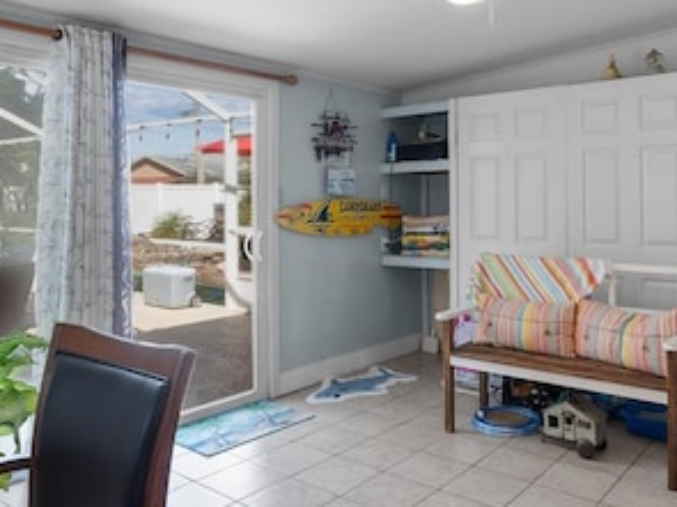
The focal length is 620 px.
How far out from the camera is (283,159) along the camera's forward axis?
409 cm

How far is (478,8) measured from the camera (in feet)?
10.2

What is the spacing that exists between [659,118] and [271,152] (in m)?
2.33

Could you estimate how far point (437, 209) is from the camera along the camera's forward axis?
500 cm

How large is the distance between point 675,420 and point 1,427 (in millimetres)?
2603

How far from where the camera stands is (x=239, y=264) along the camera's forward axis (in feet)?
13.5

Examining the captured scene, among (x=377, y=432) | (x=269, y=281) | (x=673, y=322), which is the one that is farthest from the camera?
(x=269, y=281)

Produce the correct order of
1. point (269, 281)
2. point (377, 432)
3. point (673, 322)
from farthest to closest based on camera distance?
1. point (269, 281)
2. point (377, 432)
3. point (673, 322)

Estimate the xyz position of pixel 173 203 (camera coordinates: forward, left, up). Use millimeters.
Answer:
(3873, 985, 322)

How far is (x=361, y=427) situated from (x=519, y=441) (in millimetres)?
858

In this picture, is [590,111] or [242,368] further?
[242,368]

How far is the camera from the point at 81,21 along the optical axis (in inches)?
122

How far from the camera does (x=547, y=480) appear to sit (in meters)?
2.80

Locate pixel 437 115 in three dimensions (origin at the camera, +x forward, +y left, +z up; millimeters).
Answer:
(4848, -809, 1115)

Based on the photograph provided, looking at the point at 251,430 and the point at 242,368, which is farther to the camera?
the point at 242,368

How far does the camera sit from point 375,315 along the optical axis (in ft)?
15.7

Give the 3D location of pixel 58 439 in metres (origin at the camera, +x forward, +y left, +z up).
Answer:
(1.49, 0.62, -0.41)

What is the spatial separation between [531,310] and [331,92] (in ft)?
6.95

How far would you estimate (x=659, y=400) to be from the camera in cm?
270

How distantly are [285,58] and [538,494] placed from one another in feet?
9.27

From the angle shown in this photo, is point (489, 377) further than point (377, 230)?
No

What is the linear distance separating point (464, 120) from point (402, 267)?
1.39 meters

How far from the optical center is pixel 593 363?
3.01 m
